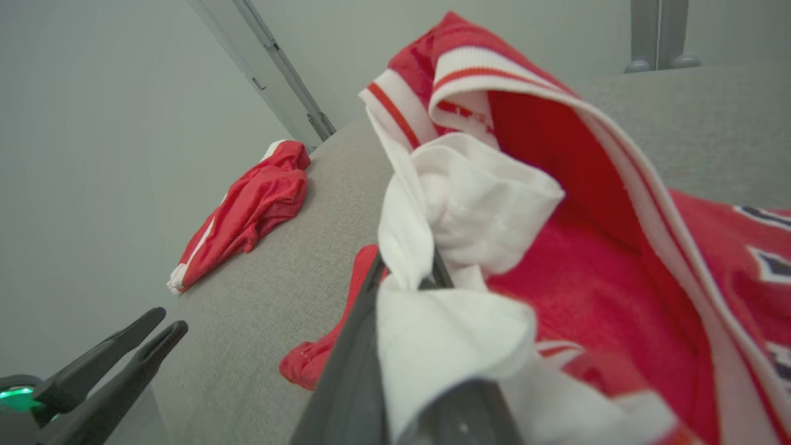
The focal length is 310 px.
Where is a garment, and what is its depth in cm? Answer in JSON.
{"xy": [264, 196], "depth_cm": 35.0}
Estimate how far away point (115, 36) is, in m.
0.624
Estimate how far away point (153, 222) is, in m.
0.720
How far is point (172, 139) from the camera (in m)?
0.711
